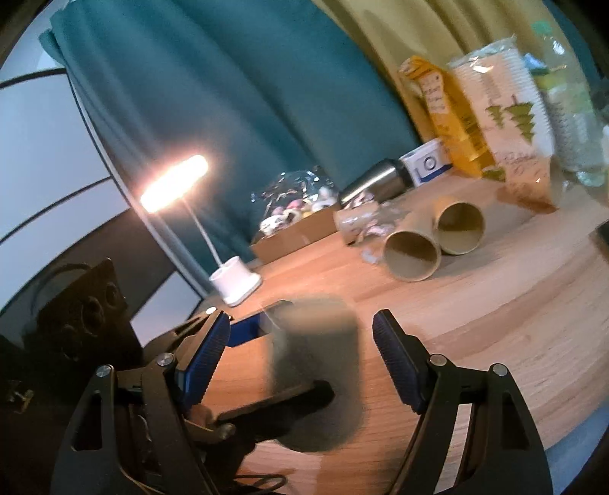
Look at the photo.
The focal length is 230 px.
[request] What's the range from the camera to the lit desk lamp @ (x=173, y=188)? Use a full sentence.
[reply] Seen from the camera, the lit desk lamp @ (x=173, y=188) lies at a depth of 410 mm.
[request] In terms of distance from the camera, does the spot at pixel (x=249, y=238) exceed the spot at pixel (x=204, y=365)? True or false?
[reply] true
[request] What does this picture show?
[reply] A black gripper over a wooden table holding a lit lamp, cardboard tubes, packages and a plastic bottle, with curtains behind.
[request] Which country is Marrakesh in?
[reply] Morocco
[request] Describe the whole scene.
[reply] A black gripper reaches over a light wooden table, with a blurry greyish cylindrical object between its jaws. Behind it are a glowing white lamp, cardboard tubes, a box of wrapped items, a dark metallic cylinder, snack-like packages and a clear plastic bottle. Teal and yellowish curtains hang in the background.
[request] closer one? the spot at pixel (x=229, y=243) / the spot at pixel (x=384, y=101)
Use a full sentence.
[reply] Comparing the spot at pixel (x=229, y=243) and the spot at pixel (x=384, y=101), the smaller distance from the camera belongs to the spot at pixel (x=384, y=101).
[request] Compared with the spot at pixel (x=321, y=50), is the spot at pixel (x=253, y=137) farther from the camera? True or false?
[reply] true
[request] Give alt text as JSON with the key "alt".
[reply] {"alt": "Tilted view of a black gripper above a wooden table with a lit white lamp, cardboard tubes, packages and a bottle in front of teal and yellow curtains"}
